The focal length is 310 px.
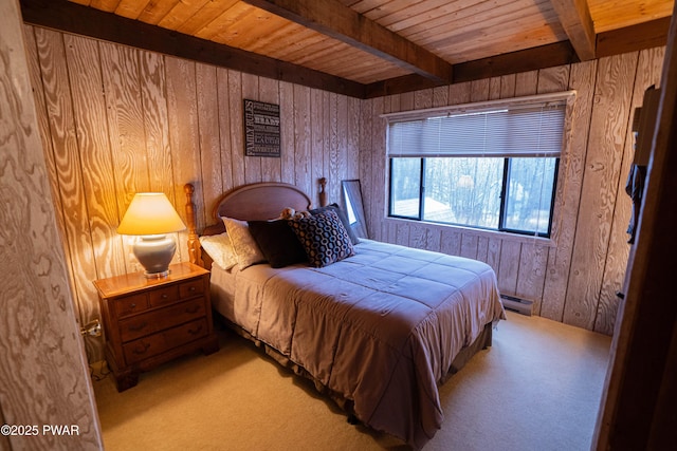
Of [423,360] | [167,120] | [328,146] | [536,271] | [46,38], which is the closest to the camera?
[423,360]

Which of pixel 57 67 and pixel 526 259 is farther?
pixel 526 259

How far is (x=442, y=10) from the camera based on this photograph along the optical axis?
2109 mm

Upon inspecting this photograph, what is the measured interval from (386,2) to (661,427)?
2.35 m

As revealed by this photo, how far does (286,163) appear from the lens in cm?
334

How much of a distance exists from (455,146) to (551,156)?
0.88 m

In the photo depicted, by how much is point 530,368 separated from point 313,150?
9.33ft

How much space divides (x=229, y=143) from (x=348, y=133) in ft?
5.31

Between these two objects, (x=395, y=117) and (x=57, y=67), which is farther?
(x=395, y=117)

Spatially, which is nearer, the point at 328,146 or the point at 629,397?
the point at 629,397

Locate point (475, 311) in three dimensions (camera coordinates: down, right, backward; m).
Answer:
(0.57, 0.92, -2.09)

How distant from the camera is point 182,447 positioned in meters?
1.61

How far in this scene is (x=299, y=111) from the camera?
3365 mm

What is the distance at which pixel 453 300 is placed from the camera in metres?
1.91

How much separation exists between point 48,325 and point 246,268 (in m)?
1.84

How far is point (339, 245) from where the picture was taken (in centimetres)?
263

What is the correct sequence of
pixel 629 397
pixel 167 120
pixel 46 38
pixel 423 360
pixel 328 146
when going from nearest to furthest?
pixel 629 397 < pixel 423 360 < pixel 46 38 < pixel 167 120 < pixel 328 146

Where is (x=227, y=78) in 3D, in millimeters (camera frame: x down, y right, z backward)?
(-1307, -983, -2781)

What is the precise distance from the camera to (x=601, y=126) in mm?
2547

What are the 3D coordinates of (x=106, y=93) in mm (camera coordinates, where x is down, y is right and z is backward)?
(-917, -1611, -2170)

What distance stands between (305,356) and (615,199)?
8.96 feet

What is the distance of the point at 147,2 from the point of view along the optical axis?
6.59 ft

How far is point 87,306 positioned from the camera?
2.24 meters
